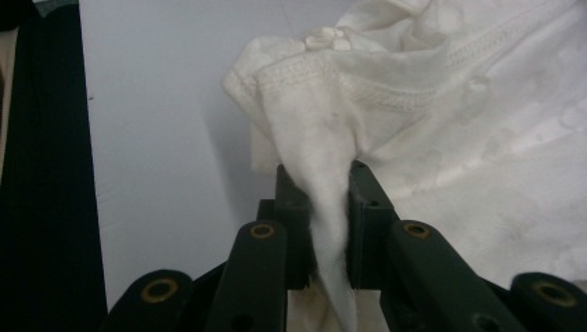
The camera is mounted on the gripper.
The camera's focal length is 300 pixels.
> the camera and the surface at (111, 100) less than 2 inches apart? Format: JSON
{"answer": false}
> Depth reading at the surface at (22, 61), in inches? A rough figure will do. Format: JSON
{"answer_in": 9}
> Which has the larger distance to the camera, the surface at (568, 101) or the surface at (536, 242)? Format: JSON
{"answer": "surface at (568, 101)"}
> Checking: how far is the surface at (216, 105) from my camera right now, in inches? A rough figure will do. Format: JSON
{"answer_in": 6}
> Any idea how far the surface at (216, 105) is from the surface at (536, 242), in inches? A rough figure will do. Format: JSON
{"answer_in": 6}
> Distance of the surface at (169, 82) from the lens, in inches? A rough figure will do. Format: JSON
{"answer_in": 6}
